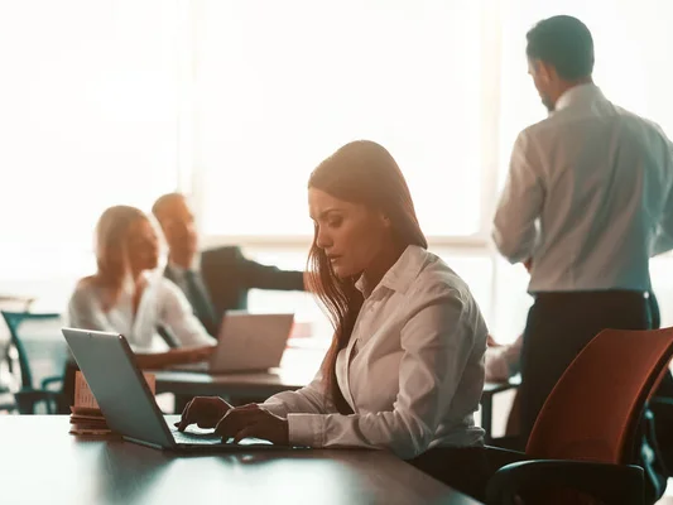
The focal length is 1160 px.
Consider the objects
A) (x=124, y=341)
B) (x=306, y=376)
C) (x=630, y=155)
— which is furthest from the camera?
(x=306, y=376)

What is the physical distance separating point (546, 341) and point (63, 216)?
4.58m

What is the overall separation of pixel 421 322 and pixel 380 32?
4936 millimetres

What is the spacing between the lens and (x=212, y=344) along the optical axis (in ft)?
16.3

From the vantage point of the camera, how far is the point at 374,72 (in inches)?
277

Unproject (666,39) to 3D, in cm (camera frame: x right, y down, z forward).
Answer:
(189, -122, 662)

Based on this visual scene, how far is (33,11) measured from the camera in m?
7.24

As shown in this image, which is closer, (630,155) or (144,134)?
(630,155)

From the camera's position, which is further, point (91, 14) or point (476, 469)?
point (91, 14)

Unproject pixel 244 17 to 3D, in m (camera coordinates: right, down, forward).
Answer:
(-0.58, -1.49, 7.31)

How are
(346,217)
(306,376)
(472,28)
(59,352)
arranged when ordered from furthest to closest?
(472,28)
(59,352)
(306,376)
(346,217)

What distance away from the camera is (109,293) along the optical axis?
15.8 ft

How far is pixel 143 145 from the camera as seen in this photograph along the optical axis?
7385 mm

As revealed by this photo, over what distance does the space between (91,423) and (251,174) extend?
5004 mm

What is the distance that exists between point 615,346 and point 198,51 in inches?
214

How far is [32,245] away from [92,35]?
1367 mm

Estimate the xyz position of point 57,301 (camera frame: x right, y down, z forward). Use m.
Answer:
(-1.76, 0.31, 7.27)

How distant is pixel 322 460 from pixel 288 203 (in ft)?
17.4

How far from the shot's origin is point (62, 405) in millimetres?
4775

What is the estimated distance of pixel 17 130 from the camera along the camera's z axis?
23.6ft

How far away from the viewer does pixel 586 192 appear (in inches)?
135

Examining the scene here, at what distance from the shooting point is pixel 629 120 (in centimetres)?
345

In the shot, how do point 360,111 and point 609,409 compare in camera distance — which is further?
point 360,111
